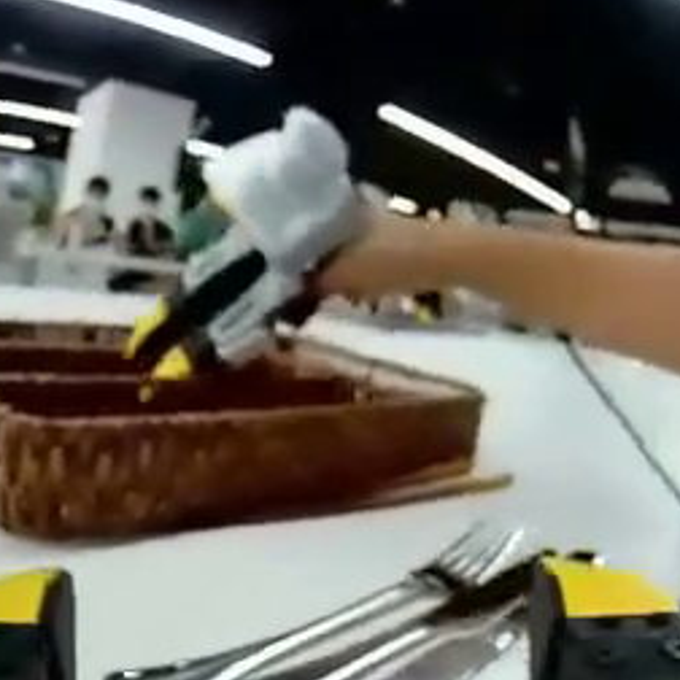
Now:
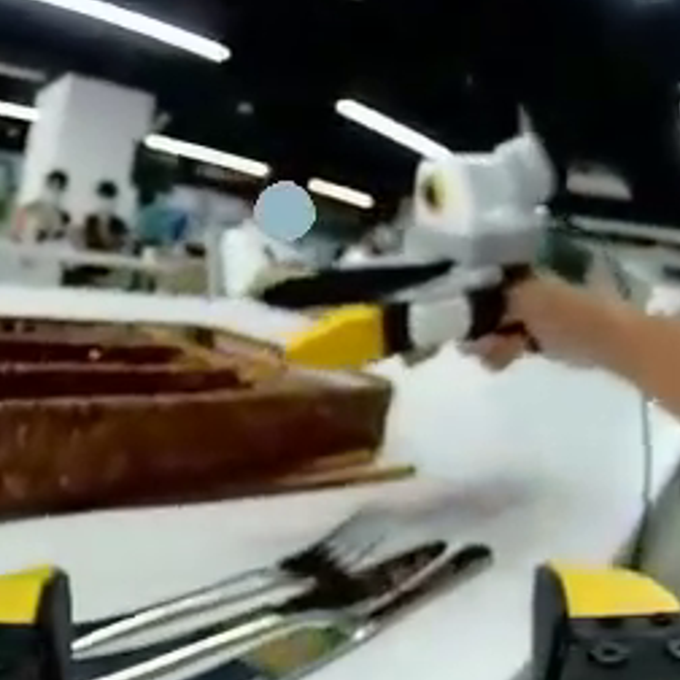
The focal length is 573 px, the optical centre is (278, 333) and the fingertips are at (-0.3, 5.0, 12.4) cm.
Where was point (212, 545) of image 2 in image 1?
[344, 559]
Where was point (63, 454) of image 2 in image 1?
[188, 472]
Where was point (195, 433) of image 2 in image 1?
[312, 446]
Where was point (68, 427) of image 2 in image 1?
[194, 444]
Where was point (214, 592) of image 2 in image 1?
[363, 607]
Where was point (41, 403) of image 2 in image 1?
[168, 419]
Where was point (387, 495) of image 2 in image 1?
[492, 504]
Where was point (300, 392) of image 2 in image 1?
[408, 405]
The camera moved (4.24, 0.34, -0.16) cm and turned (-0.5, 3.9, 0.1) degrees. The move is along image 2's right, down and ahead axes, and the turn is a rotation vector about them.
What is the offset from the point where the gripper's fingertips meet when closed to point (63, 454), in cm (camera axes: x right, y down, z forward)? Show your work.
Same point in image 1: (188, 472)
Lens distortion: too large to triangulate
Estimated depth ≈ 24.9 cm
Right of the camera ≈ -10.0 cm
Down from the camera ≈ 5.6 cm
Offset = (right, down, depth) - fingertips = (-10.0, 5.6, 24.9) - (-0.3, 5.0, 12.4) = (-9.7, 0.6, 12.5) cm
Between the fingers? no
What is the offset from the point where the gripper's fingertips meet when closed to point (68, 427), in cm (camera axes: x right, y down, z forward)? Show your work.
Same point in image 1: (194, 444)
Lens distortion: too large to triangulate
Estimated depth ≈ 24.9 cm
Right of the camera ≈ -9.7 cm
Down from the camera ≈ 4.3 cm
Offset = (right, down, depth) - fingertips = (-9.7, 4.3, 24.9) - (-0.3, 5.0, 12.4) = (-9.4, -0.7, 12.5) cm
Between the fingers? no
